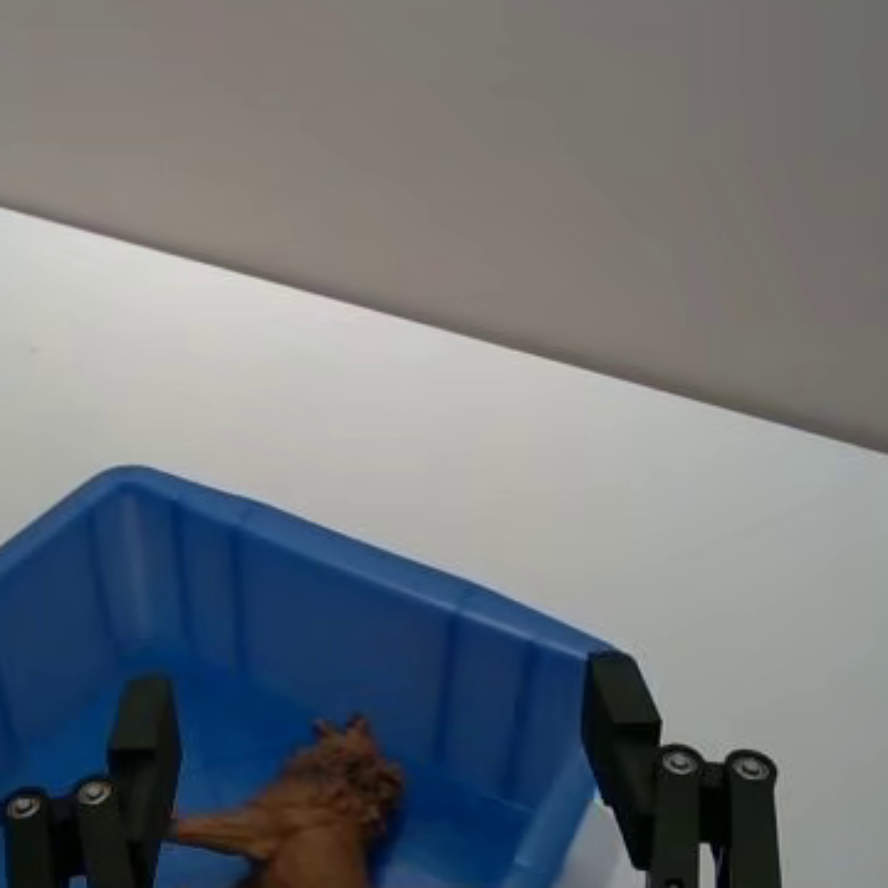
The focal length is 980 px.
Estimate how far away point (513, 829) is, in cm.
29.1
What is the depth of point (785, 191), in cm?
44.1
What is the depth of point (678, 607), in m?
0.38
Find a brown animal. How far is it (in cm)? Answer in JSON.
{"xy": [310, 827], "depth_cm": 26.0}
